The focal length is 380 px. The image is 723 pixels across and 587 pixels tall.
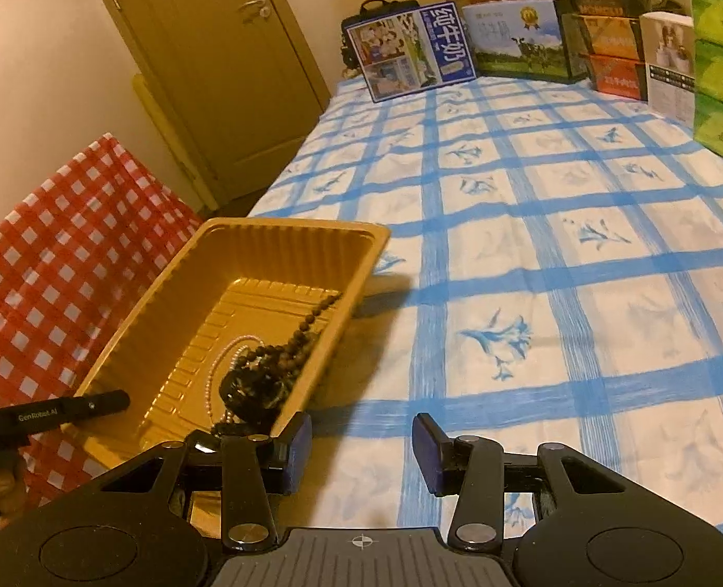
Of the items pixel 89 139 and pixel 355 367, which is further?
pixel 89 139

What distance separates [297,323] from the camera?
0.355m

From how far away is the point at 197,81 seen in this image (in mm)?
1790

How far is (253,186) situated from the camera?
221.9cm

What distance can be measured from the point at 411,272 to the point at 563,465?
30.2 cm

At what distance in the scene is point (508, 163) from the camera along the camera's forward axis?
47.6cm

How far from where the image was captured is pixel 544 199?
15.36 inches

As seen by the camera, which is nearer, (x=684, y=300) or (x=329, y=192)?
(x=684, y=300)

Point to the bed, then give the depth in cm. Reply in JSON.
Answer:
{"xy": [571, 240], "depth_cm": 33.0}

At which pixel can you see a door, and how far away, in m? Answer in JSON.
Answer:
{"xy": [217, 73], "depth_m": 1.756}

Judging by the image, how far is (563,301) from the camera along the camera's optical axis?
0.922ft

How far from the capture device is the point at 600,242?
1.030 ft

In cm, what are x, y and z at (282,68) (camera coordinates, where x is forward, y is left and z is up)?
(171.2, 39.4, 115.4)

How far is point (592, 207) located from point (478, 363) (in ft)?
0.761

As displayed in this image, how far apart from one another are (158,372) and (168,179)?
2.042 meters

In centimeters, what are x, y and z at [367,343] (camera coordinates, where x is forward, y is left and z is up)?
(32.0, -0.5, -4.2)

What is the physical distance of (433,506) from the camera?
0.202 meters

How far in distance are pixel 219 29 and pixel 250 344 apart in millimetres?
1981

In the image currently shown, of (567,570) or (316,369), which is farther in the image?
(316,369)
